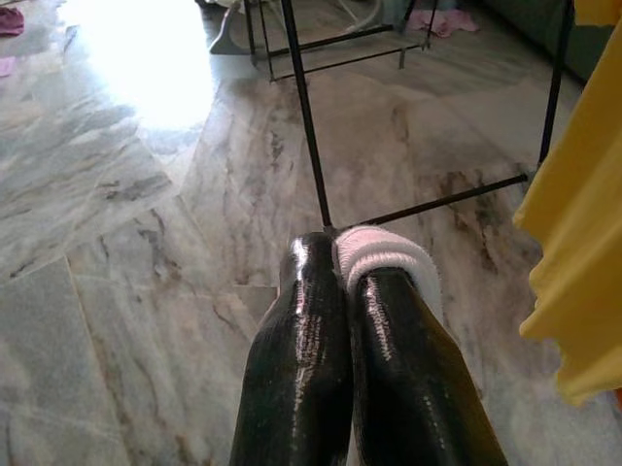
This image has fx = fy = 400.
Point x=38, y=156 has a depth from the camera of 115 centimeters.
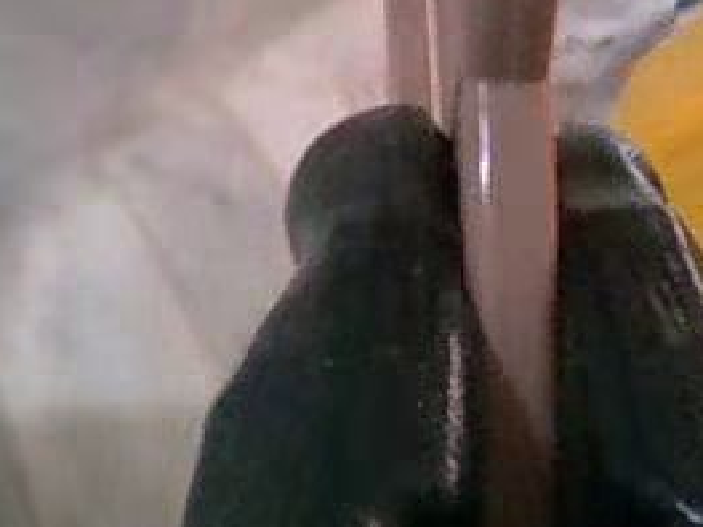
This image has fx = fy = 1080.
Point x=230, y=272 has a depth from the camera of 89 centimeters.
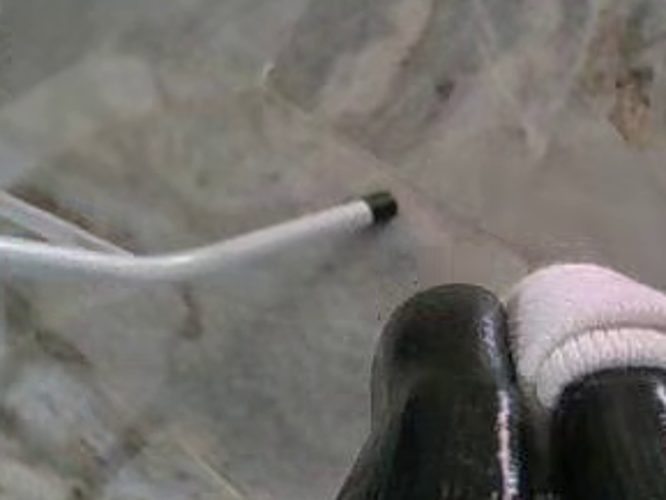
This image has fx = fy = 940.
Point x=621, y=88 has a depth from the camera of 87 centimeters.
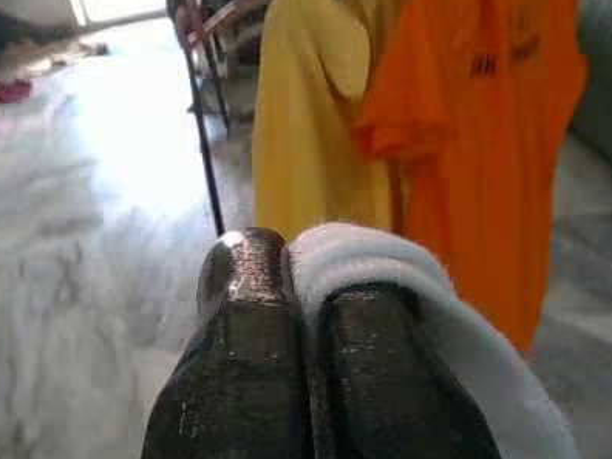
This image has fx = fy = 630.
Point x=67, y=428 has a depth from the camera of 107 centimeters.
